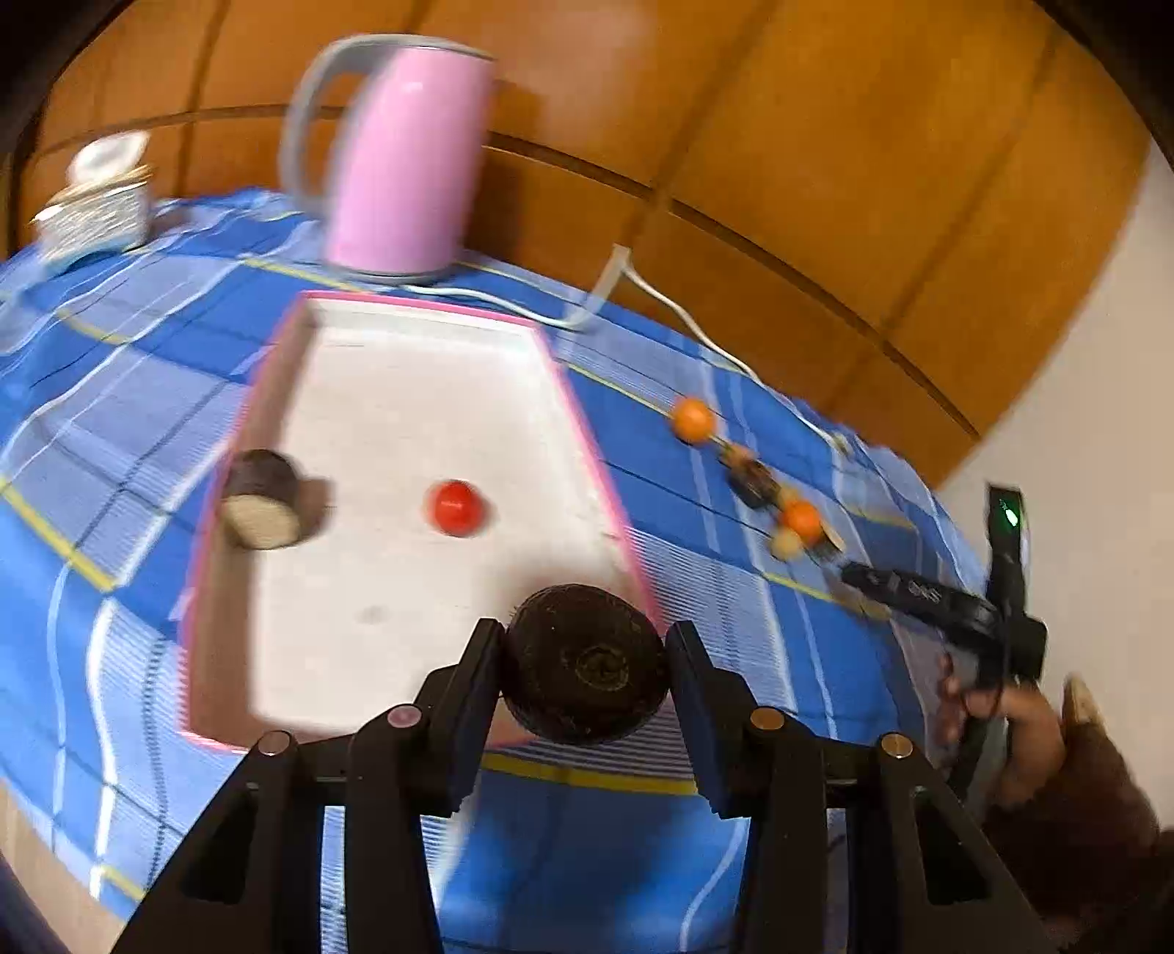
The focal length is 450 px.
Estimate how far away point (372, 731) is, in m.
0.067
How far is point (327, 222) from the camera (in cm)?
30.0
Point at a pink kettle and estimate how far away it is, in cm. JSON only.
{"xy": [406, 158], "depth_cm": 26.9}
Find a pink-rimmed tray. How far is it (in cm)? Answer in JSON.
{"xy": [588, 448], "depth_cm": 25.3}
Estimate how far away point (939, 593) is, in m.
0.207
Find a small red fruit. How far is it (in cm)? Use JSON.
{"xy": [457, 507], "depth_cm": 19.7}
